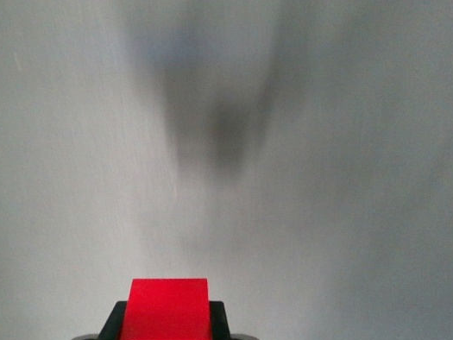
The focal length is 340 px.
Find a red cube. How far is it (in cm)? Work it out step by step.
Location: (166, 333)
Edge pixels: (121, 335), (210, 335)
Size in the image = 210 - 121 = 89 px
Real size: about 3.4 cm
Depth = focal length * real size / size in the image = 340 * 3.4 / 89 = 13.0 cm
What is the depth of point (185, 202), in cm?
21.0
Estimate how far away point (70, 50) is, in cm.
16.2
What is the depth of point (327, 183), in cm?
19.7
